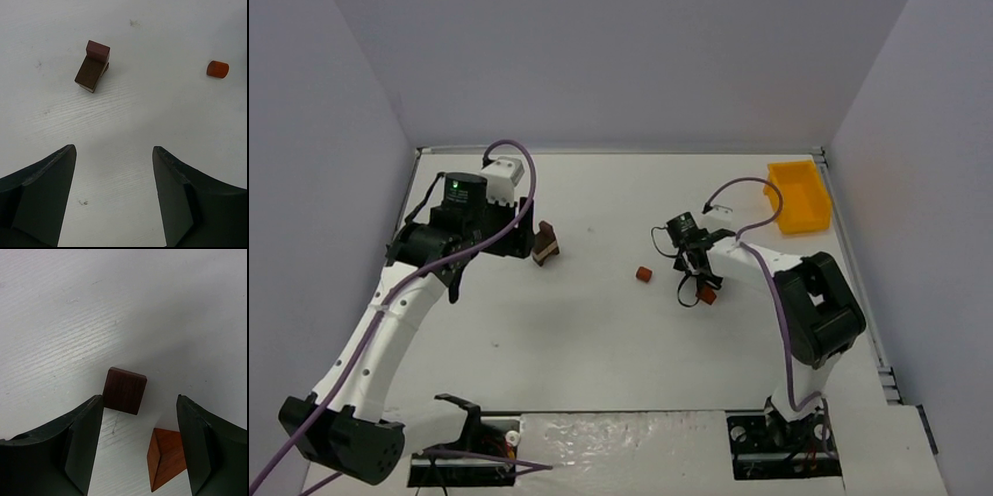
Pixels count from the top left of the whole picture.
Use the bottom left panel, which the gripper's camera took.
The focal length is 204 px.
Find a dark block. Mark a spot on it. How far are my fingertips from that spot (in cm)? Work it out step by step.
Where the fingertips would meet: at (139, 400), depth ≈ 14.9 cm
Dark block: at (125, 390), depth ≈ 15.1 cm
Ahead = object depth - fingertip depth = 15.1 - 14.9 = 0.2 cm
Right of the fingertips ≈ -1.0 cm
Down from the fingertips ≈ -0.7 cm
Total distance = sqrt(ahead^2 + right^2 + down^2) = sqrt(0.2^2 + (-1.0)^2 + (-0.7)^2) = 1.2 cm
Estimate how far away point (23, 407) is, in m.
0.163
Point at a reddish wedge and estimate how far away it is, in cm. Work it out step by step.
Location: (168, 457)
Opposite edges: (162, 429), (168, 481)
Size in the image = sqrt((168 - 162)^2 + (481 - 429)^2) = 52 px
Physical size ≈ 3.9 cm
Distance = focal length * physical size / size in the image = 204 * 3.9 / 52 = 15.3 cm
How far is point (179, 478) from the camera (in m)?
0.181
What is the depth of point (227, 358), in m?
0.164
